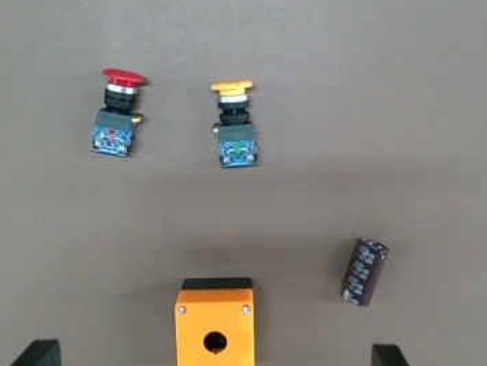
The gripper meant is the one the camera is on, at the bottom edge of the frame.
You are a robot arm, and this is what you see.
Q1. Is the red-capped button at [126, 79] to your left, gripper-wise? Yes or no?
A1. yes

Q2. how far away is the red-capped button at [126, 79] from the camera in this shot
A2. about 0.485 metres

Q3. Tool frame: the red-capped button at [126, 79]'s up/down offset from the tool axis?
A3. 0.100 metres up

